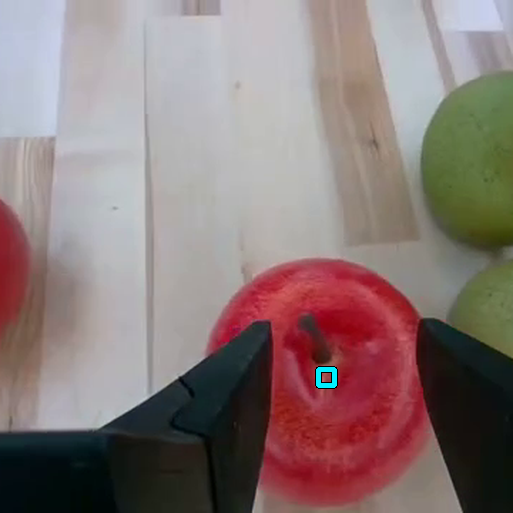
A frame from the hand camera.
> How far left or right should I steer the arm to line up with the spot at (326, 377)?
0.003 m left.
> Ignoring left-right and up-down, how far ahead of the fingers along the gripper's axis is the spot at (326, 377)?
Approximately 0.020 m.
